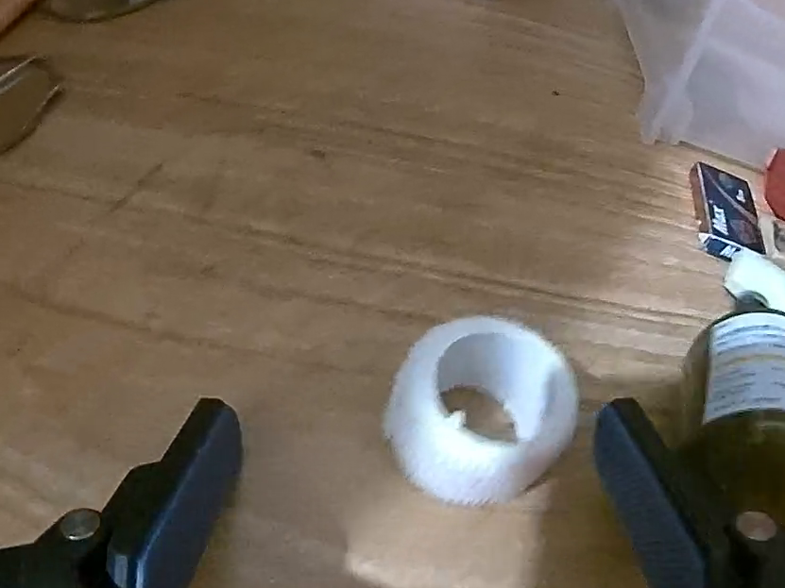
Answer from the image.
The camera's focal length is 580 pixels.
Q1. Assuming the lens faces north, is the green bottle at pixel (758, 394) east or west of the white velcro roll at pixel (495, 356)?
A1. east

Q2. Which of the image's two halves, left or right, should you print if you want the green bottle at pixel (758, 394) in the print?
A2. right

